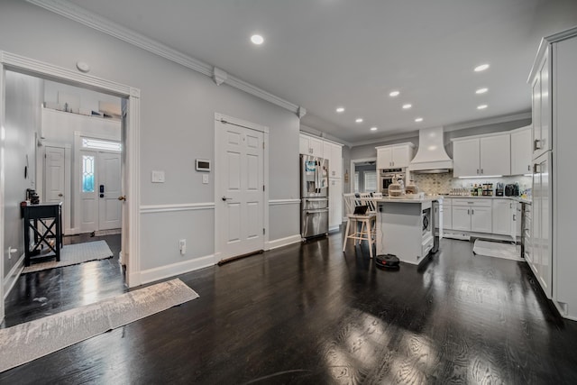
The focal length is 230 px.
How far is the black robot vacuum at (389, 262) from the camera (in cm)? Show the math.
Edges: (375, 261), (400, 262)
True span ≈ 34.5 cm
Apparent span = √((400 - 375)² + (262 - 261)²) = 25 px
Depth = focal length × true span / apparent span = 230 × 34.5 / 25 = 317.4 cm
